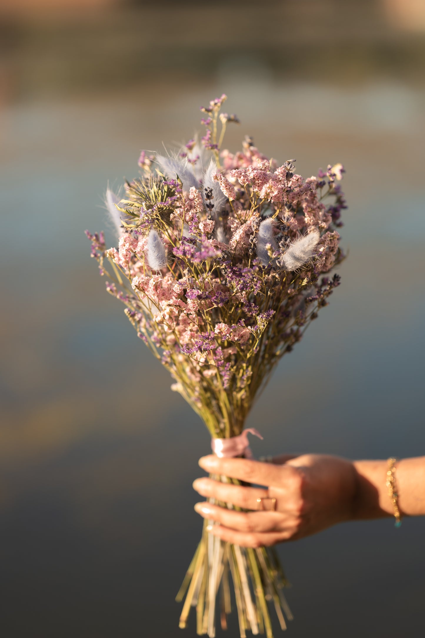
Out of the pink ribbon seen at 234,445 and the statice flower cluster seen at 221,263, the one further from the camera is the pink ribbon.
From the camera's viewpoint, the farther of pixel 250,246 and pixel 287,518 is pixel 287,518.
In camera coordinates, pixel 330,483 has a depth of 714 millimetres.
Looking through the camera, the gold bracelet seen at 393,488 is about 712 millimetres away.
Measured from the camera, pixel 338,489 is 724 millimetres away.
